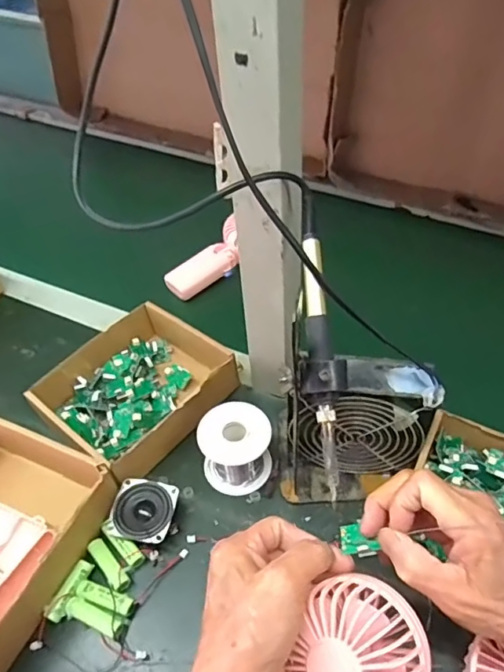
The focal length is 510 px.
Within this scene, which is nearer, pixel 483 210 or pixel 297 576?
pixel 297 576

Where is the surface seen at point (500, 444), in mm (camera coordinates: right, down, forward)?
(226, 99, 437)

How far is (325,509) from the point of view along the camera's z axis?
45.1cm

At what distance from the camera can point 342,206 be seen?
77.1cm

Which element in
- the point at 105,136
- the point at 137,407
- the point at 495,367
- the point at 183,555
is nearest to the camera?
the point at 183,555

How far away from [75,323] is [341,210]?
1.350 ft

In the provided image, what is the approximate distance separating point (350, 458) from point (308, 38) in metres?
0.55

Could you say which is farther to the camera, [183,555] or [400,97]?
[400,97]

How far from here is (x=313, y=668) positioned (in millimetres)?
274

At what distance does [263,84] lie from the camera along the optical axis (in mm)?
322

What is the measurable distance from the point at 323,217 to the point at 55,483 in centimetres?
52.4

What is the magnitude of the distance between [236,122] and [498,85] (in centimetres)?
52.9

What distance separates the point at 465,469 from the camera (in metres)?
0.44

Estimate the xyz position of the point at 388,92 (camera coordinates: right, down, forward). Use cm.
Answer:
(19.4, -34.1, 73.7)

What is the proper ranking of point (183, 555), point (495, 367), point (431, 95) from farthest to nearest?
point (495, 367) > point (431, 95) > point (183, 555)

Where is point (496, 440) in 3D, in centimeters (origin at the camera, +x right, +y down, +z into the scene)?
(22.3, 9.6, 43.8)

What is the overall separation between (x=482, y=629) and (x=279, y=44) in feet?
1.16

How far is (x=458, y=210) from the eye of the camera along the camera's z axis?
0.72 m

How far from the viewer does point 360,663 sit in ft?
0.86

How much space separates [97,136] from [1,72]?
784 mm

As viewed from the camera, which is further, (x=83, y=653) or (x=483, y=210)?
(x=483, y=210)

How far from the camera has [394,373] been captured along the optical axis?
40.7cm

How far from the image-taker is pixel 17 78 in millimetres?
1492
